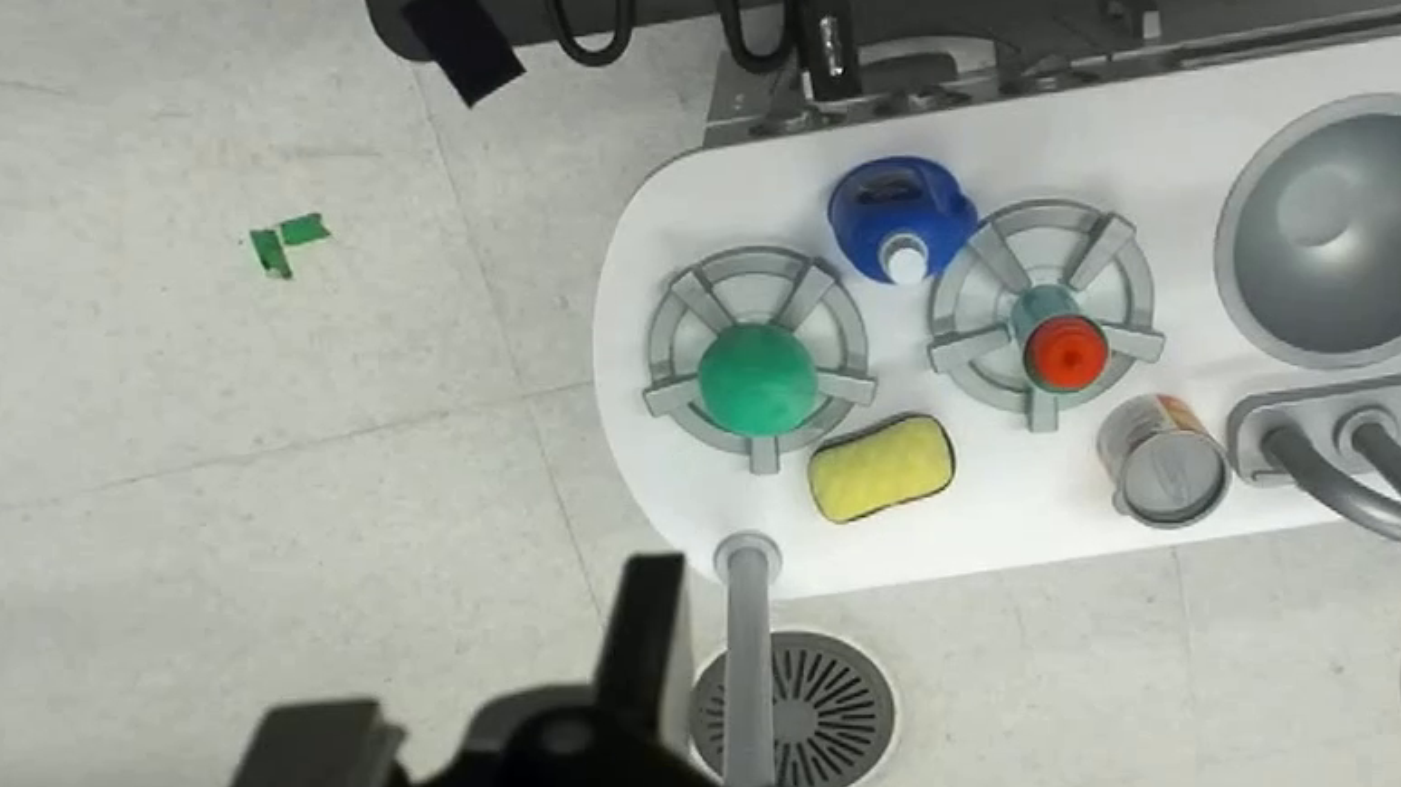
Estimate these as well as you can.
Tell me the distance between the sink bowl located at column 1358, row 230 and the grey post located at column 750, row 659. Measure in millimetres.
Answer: 454 mm
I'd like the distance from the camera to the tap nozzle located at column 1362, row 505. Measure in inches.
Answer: 30.7 in
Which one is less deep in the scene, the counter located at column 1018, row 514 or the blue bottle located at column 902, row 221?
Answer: the blue bottle
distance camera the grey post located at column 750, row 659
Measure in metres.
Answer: 0.804 m
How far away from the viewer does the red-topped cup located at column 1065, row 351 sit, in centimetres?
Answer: 74.7 cm
